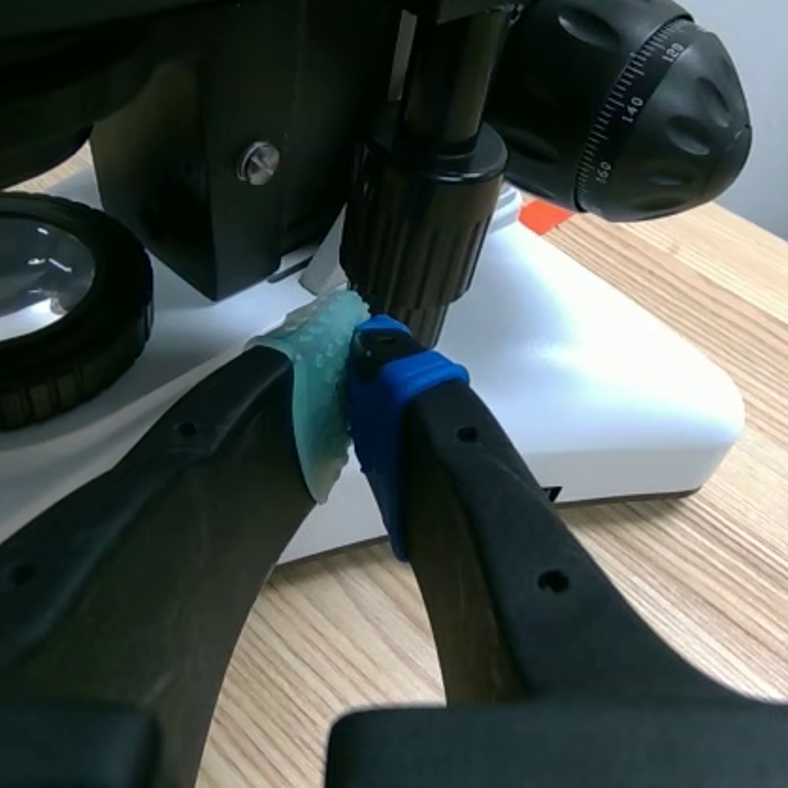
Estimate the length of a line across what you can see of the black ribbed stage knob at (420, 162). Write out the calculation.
Real size ≈ 2.6 cm
Edges: (364, 144), (501, 188)
Size in pixels = sqrt((501 - 364)^2 + (188 - 144)^2) = 144 px
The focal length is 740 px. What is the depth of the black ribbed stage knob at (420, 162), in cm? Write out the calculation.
Distance from the camera = focal length * real size / size in pixels = 740 * 2.6 / 144 = 13.4 cm
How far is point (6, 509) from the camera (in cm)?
13.6
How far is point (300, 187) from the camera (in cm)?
16.8
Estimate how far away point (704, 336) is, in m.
0.320
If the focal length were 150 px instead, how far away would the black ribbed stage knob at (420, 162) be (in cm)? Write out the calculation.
Distance from the camera = focal length * real size / size in pixels = 150 * 2.6 / 144 = 2.7 cm
